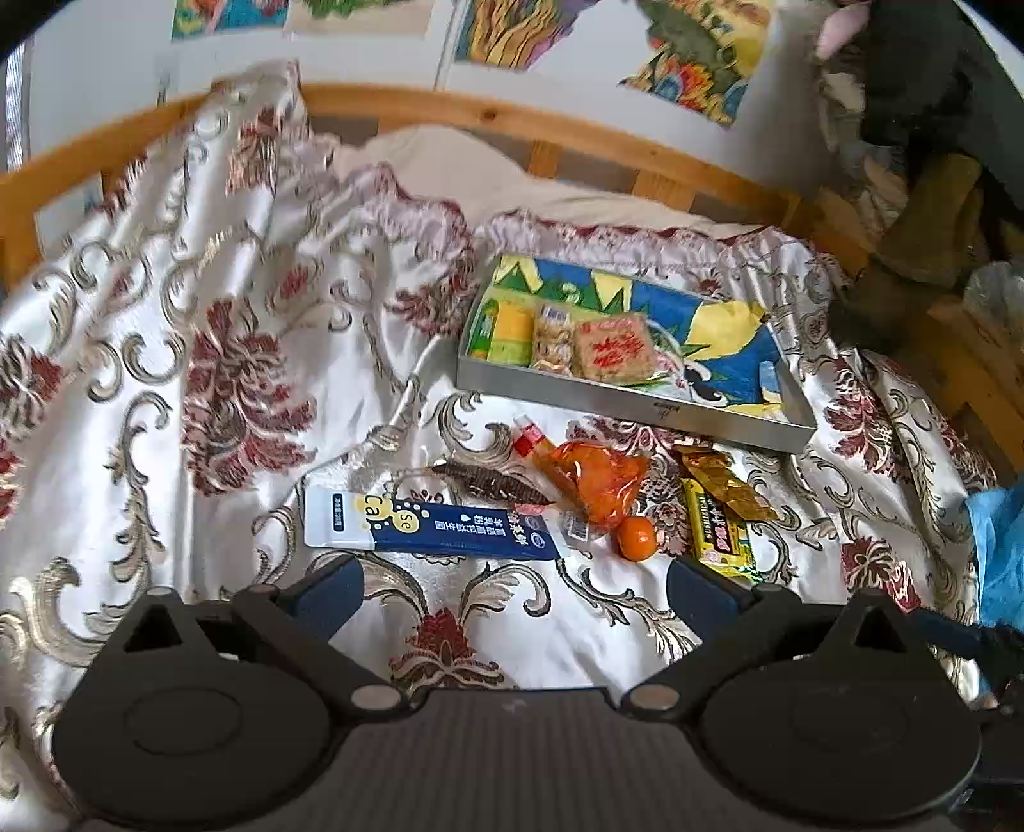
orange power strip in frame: NO
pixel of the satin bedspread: (210,333)
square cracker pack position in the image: (615,349)
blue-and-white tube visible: YES
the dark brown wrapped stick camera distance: 0.339 metres
